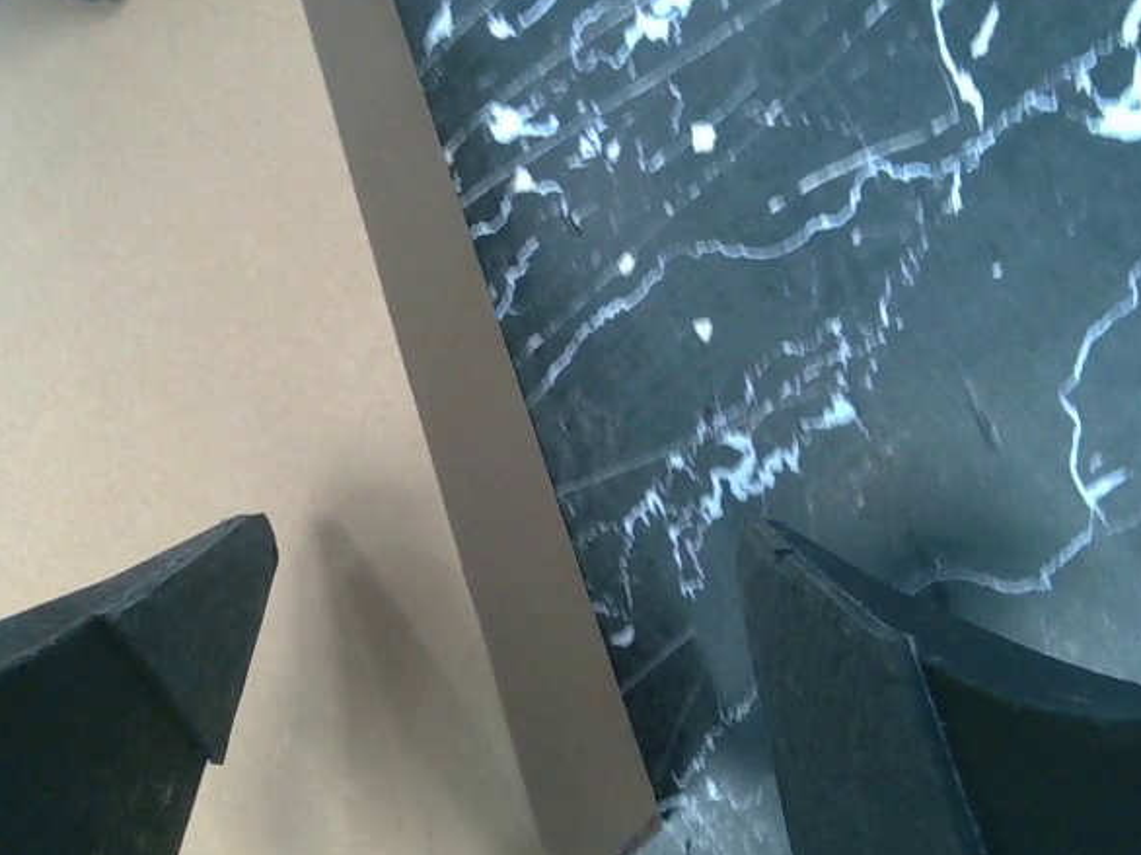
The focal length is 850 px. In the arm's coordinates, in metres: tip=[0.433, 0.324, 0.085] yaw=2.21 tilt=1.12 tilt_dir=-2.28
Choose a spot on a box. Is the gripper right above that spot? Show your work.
Box: at (166, 337)
Where the gripper would land: (612, 554)
Offset right in the image ≈ -0.080 m
Offset up in the image ≈ 0.047 m
Image right, in the arm's axes = (cos(yaw), sin(yaw)) = (cos(2.21), sin(2.21)) = (-0.597, 0.803)
Image up, in the arm's axes = (-sin(yaw), cos(yaw)) = (-0.803, -0.597)
Move = offset right × image right + offset up × image up = -0.080 × (-0.597, 0.803) + 0.047 × (-0.803, -0.597) = (0.010, -0.092) m
Goal = tip + move = (0.433, 0.324) + (0.010, -0.092) = (0.443, 0.232) m
Distance to move = √(0.010² + (-0.092)²) = 0.093 m
Lined up (within 0.02 m)? 0.093 ≥ 0.02, so no
